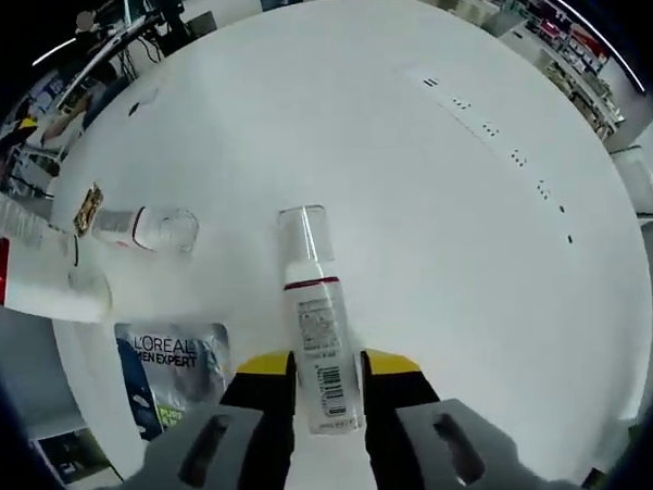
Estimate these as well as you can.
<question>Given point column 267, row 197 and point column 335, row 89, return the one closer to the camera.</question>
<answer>point column 267, row 197</answer>
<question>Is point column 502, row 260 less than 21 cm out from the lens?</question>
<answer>yes</answer>
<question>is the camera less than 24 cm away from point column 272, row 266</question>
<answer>yes</answer>
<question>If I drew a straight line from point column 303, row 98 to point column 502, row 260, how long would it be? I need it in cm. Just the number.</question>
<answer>21.3</answer>
